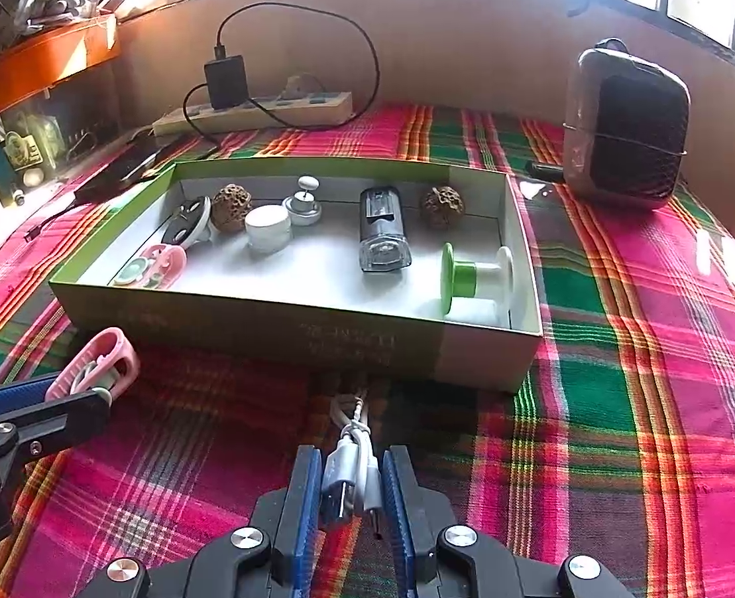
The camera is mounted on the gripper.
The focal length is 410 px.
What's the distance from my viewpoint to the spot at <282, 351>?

6.7 inches

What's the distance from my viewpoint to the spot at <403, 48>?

18.5 inches

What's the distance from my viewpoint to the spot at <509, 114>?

19.6 inches

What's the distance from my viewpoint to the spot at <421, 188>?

10.3 inches

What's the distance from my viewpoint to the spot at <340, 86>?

20.3 inches

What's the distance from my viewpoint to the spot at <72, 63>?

14.7 inches

